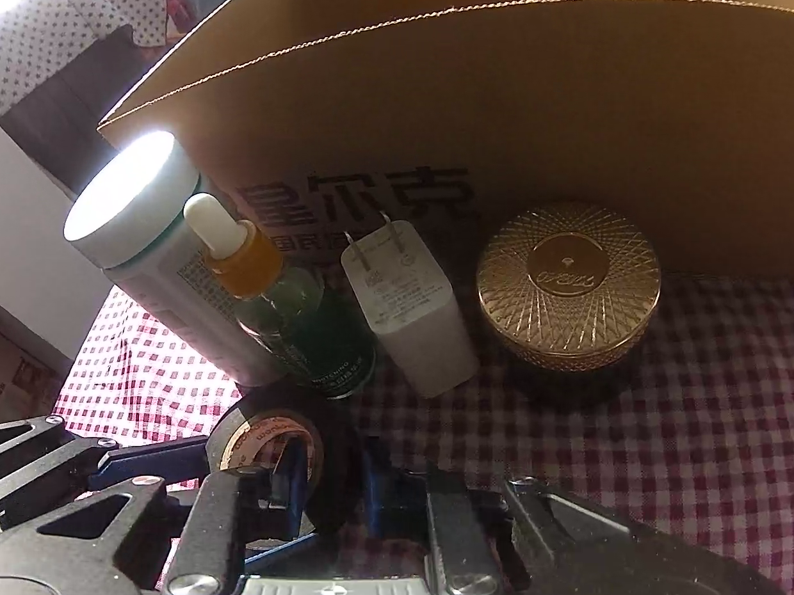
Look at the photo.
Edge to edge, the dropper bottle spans 3 centimeters.
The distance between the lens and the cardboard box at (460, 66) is 11 centimeters.
